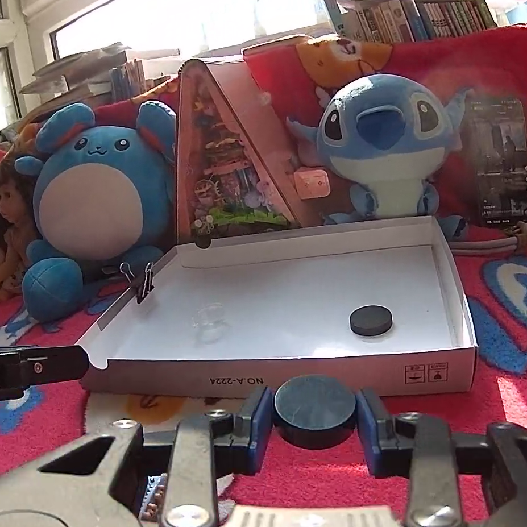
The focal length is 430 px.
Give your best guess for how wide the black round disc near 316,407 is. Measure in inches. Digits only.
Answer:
1.0
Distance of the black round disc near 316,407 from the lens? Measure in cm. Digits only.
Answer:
12.4
